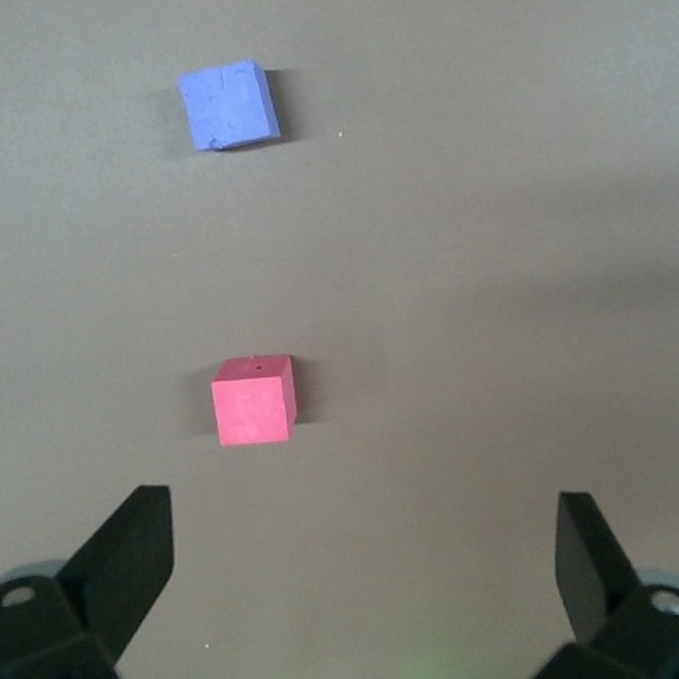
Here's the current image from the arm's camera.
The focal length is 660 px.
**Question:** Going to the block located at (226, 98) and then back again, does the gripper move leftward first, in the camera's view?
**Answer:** yes

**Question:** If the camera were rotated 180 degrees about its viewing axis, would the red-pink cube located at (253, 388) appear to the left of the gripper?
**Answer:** no

